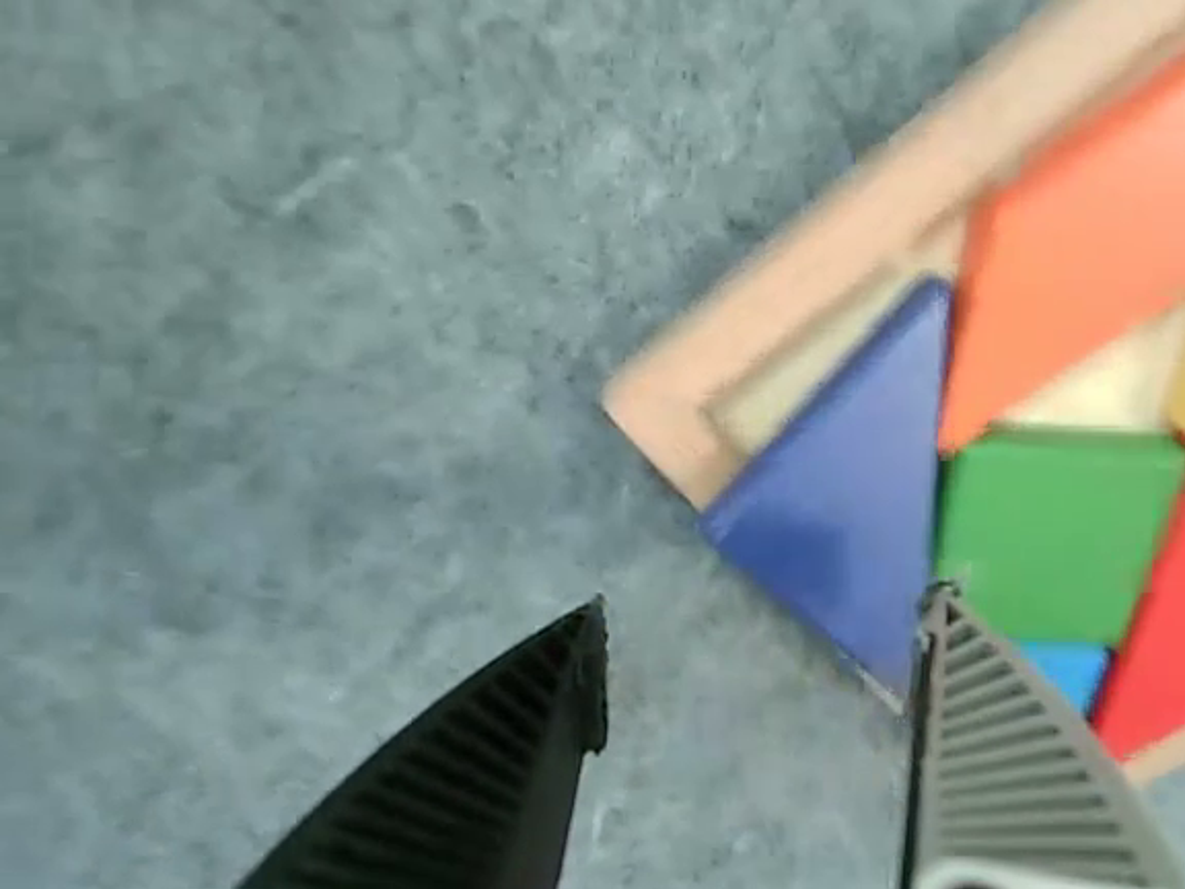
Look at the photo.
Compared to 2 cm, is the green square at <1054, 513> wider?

yes

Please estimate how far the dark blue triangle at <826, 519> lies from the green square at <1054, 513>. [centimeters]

The distance is about 3.4 cm.

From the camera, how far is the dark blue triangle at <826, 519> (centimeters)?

It's 13.6 cm away.

